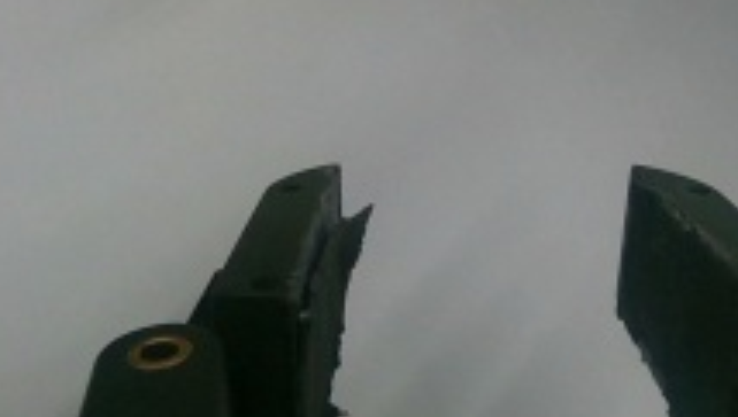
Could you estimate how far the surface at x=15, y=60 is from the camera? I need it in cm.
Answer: 20.9 cm.
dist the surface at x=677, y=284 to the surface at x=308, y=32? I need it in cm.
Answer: 15.8 cm.
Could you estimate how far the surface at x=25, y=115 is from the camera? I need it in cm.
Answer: 20.0 cm.
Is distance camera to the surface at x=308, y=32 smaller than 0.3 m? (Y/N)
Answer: Y.
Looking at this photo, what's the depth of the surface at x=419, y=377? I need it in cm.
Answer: 16.8 cm.
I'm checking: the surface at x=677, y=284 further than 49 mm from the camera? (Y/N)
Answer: Y.
